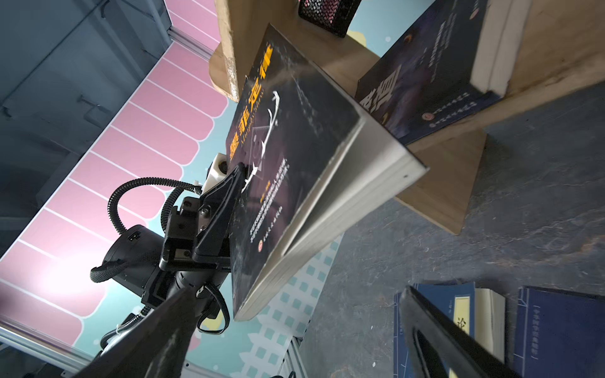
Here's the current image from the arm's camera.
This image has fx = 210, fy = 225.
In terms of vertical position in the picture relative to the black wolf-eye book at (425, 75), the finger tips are further down.
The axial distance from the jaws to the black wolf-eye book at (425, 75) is 5.4 in.
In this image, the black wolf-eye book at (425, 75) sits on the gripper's right.
